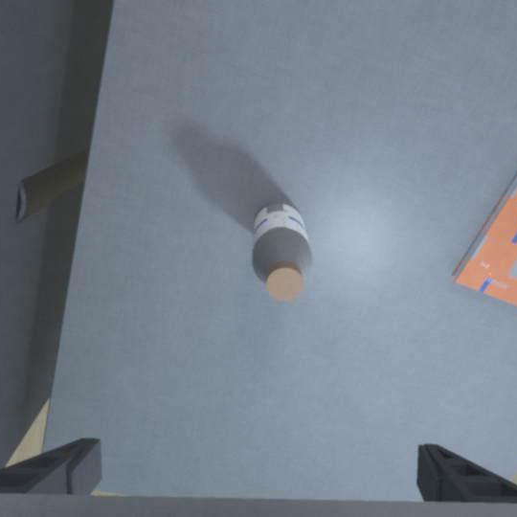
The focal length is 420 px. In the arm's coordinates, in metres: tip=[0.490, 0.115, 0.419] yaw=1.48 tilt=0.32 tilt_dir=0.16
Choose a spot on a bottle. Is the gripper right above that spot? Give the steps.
Bottle: pixel (280, 249)
Where the gripper would land: (260, 169)
Error right in the picture: about 0.017 m
Error up in the picture: about -0.042 m
Picture right, in the arm's axes = (cos(yaw), sin(yaw)) = (cos(1.48), sin(1.48)) = (0.091, 0.996)
Picture up, in the arm's axes = (-sin(yaw), cos(yaw)) = (-0.996, 0.091)
Move = error right * picture right + error up * picture up = 0.017 * (0.091, 0.996) + (-0.042) * (-0.996, 0.091) = (0.043, 0.013) m
Goal = tip + move = (0.490, 0.115) + (0.043, 0.013) = (0.533, 0.128) m
Length of the move = sqrt(0.043^2 + 0.013^2) = 0.045 m
Lined up (within 0.02 m)? 0.045 >= 0.02, so no
